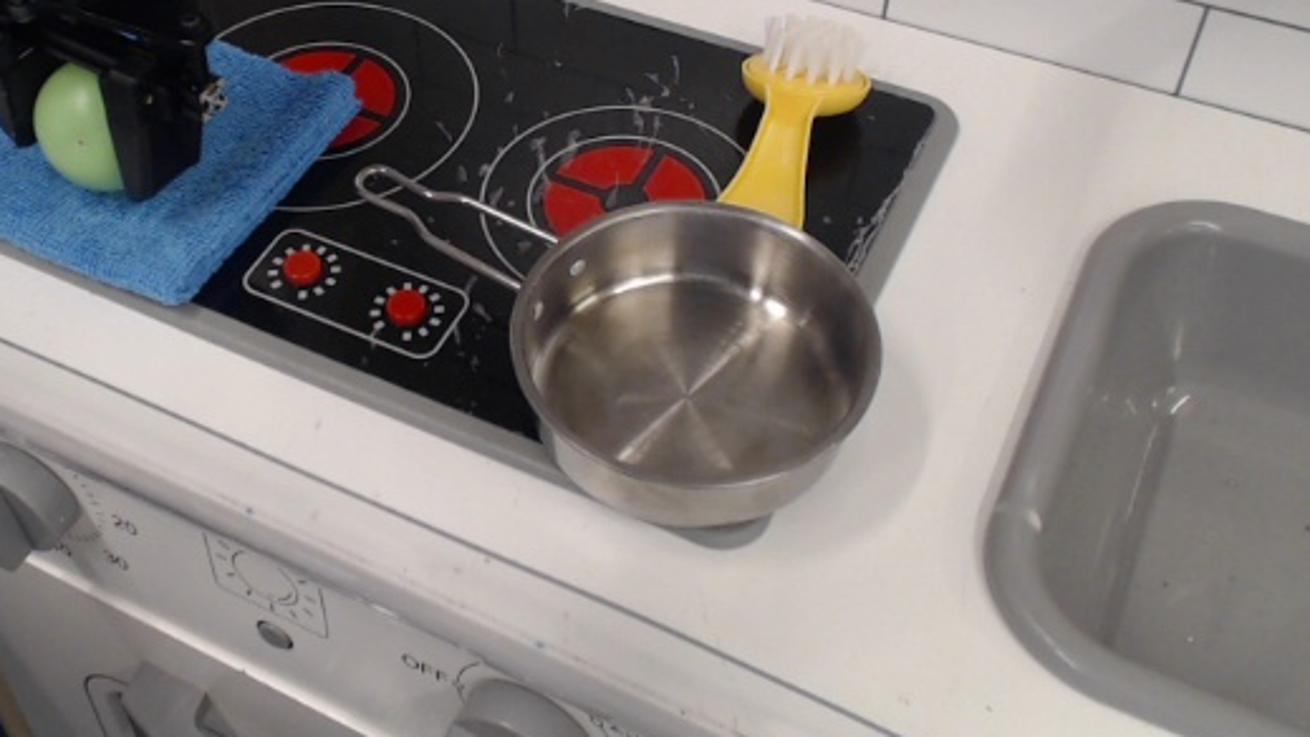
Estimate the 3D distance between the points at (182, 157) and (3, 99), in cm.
5.7
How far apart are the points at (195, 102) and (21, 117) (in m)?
0.082
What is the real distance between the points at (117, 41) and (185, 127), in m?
0.034
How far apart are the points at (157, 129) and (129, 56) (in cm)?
2.2
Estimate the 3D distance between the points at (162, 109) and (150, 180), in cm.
2.5
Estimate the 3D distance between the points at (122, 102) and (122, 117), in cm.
0.6
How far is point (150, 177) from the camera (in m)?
0.449
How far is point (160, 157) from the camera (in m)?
0.457
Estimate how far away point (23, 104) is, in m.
0.475
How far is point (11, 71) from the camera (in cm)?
46.5
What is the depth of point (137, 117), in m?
0.430
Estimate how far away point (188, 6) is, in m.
0.424
